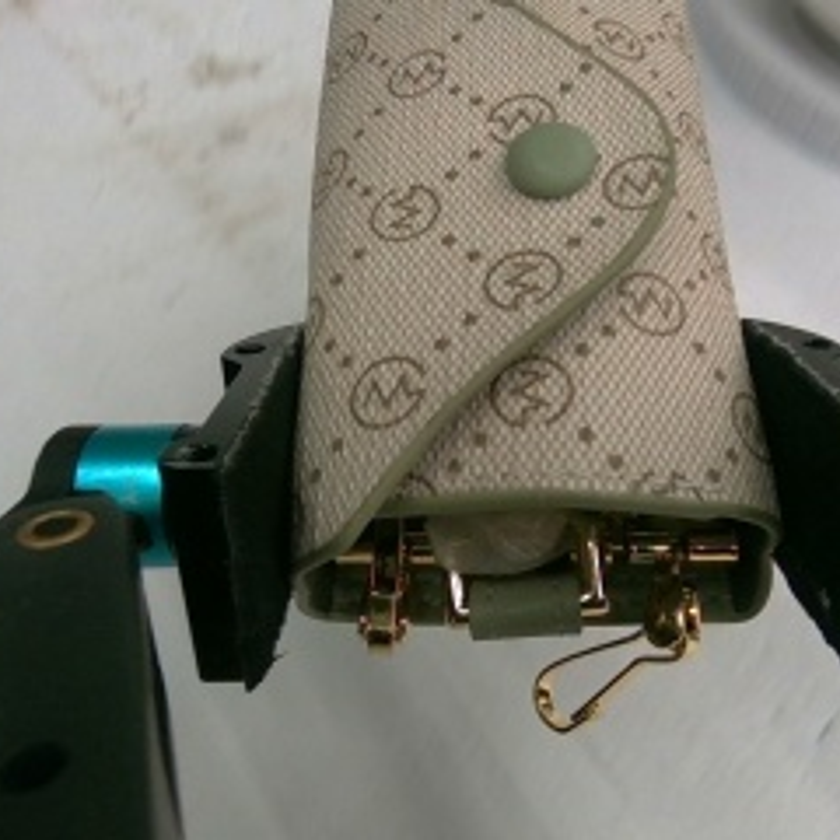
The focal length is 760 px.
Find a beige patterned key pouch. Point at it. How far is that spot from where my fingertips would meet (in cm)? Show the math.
Where the fingertips would meet: pixel (524, 463), depth: about 11.2 cm
Beige patterned key pouch: pixel (530, 393), depth: about 8.9 cm
Ahead = object depth - fingertip depth = 8.9 - 11.2 = -2.3 cm
Right of the fingertips: about -0.1 cm
Down from the fingertips: about -0.9 cm
Total distance = sqrt(ahead^2 + right^2 + down^2) = sqrt((-2.3)^2 + (-0.1)^2 + (-0.9)^2) = 2.5 cm
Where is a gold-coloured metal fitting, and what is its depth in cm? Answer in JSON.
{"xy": [673, 610], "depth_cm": 9.1}
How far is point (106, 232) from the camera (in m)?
0.192
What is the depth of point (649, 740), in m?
0.139
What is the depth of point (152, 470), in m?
0.082
